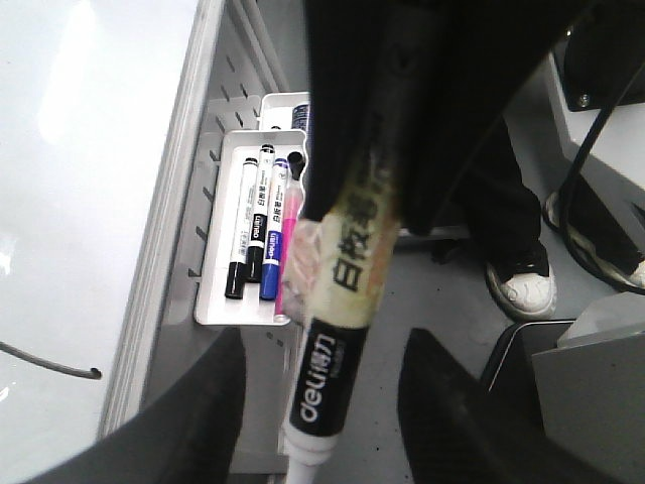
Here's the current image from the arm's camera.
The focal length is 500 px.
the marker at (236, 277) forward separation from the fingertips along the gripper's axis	29.8 cm
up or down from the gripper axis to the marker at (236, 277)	down
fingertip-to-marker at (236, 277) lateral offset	7.2 cm to the left
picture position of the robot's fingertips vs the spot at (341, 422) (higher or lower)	higher
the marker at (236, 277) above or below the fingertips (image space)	above
